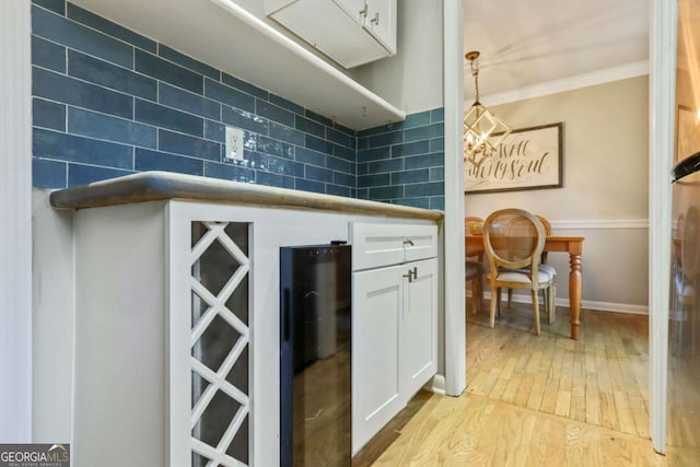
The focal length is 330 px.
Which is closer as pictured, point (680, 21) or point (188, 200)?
point (188, 200)

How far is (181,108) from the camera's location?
1152 mm

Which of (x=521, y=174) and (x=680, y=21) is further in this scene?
(x=521, y=174)

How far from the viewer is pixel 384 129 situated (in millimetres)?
1922

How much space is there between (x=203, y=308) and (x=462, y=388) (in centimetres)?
148

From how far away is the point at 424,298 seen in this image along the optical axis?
154cm

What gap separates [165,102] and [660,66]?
179 cm

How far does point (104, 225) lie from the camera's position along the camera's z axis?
0.76 meters

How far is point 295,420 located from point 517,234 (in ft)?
7.64

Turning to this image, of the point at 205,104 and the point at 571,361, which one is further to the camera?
the point at 571,361

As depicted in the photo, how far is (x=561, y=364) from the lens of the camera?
79.7 inches

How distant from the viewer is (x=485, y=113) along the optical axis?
2879mm

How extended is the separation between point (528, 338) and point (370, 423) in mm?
1869

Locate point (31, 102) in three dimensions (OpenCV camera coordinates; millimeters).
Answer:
(-800, -329, 825)

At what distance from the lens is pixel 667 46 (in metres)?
1.19

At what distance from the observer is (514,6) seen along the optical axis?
2312 millimetres

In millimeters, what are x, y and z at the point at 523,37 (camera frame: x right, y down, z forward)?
(1415, -1598, 2684)

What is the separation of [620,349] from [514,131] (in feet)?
7.86

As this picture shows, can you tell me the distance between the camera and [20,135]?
801mm

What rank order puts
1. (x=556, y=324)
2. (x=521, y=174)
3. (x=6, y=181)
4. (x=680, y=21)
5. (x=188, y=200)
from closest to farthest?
(x=188, y=200), (x=6, y=181), (x=680, y=21), (x=556, y=324), (x=521, y=174)

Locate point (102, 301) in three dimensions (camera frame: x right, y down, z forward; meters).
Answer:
(-0.58, 0.16, 0.76)

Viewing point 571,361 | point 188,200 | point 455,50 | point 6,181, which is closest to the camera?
point 188,200

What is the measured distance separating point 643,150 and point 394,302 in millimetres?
3343
